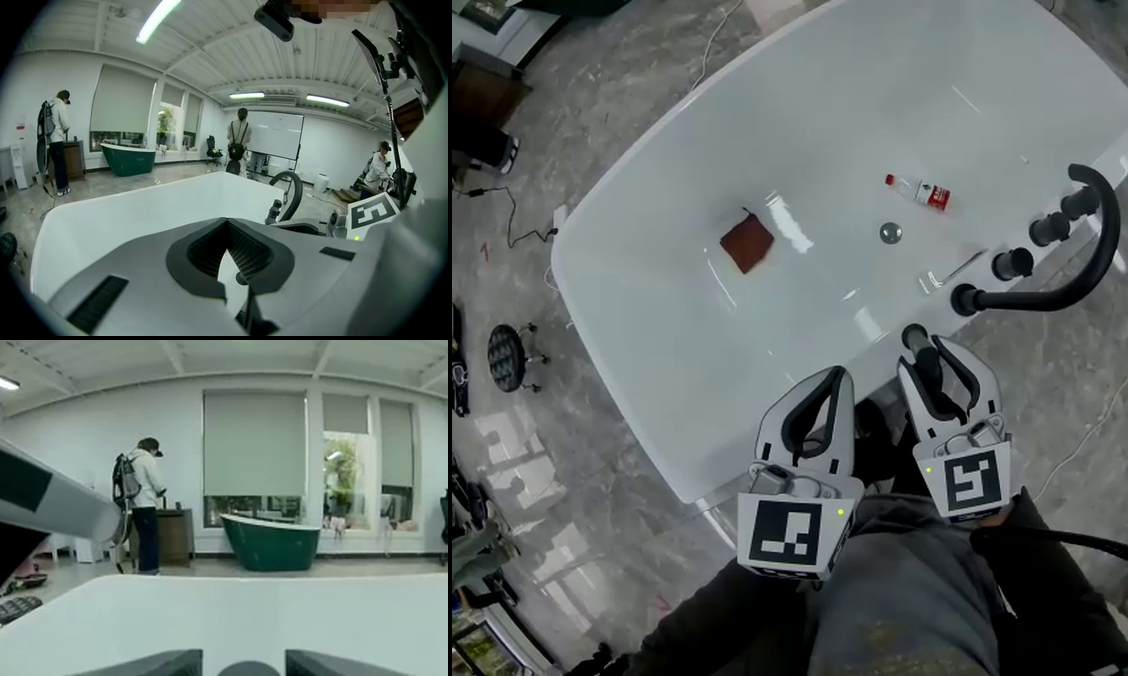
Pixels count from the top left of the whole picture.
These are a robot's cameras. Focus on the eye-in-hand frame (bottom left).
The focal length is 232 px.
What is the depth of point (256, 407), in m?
3.17
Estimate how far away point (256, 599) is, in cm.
74.5
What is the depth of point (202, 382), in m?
3.02
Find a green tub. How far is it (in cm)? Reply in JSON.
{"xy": [274, 542], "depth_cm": 261.7}
